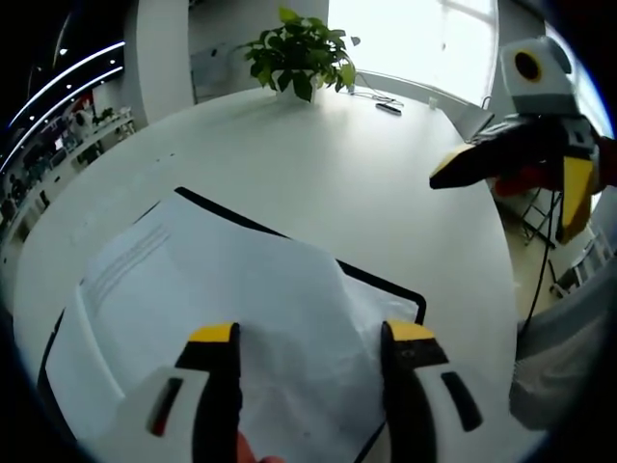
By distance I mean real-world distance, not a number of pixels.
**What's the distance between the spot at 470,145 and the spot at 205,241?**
0.229 m

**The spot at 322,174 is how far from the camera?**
0.264 m

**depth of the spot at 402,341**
0.082 m

